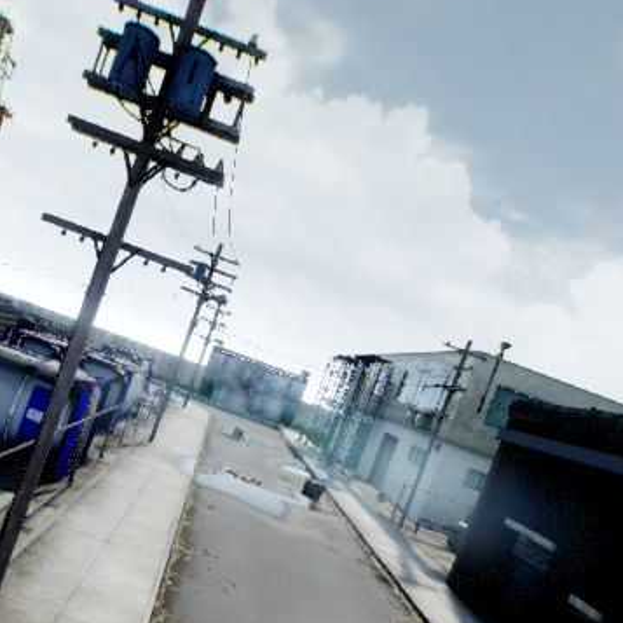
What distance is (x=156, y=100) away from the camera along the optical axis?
8009 mm

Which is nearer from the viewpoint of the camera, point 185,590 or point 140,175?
point 140,175

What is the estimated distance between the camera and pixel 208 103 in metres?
8.41

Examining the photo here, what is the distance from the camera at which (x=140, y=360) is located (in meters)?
39.2

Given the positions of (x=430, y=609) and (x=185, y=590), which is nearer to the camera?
(x=185, y=590)

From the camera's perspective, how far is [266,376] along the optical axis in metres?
63.7

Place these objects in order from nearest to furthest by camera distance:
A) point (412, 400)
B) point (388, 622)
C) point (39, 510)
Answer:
point (39, 510) → point (388, 622) → point (412, 400)

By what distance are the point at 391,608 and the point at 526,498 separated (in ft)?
18.2

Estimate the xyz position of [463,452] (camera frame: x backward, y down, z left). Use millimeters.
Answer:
(-30442, 7794, -8080)

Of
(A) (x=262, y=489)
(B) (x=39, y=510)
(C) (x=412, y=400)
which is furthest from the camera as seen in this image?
(C) (x=412, y=400)

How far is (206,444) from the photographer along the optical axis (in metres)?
32.2

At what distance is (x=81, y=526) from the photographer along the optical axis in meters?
12.3

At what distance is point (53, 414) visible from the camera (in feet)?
25.3

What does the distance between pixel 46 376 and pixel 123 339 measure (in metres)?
48.2

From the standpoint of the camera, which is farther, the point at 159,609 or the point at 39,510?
the point at 39,510

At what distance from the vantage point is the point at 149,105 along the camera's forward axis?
855cm

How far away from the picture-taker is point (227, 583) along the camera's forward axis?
12.8m

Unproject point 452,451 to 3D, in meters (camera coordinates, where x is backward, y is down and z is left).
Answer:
(-30.38, 7.69, -7.51)

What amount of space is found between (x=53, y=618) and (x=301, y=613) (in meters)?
6.49

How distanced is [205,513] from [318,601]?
18.1ft

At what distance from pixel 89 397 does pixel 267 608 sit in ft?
25.7

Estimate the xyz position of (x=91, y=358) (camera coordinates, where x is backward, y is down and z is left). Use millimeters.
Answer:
(-24071, 2161, 9904)

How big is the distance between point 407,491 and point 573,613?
61.2 ft
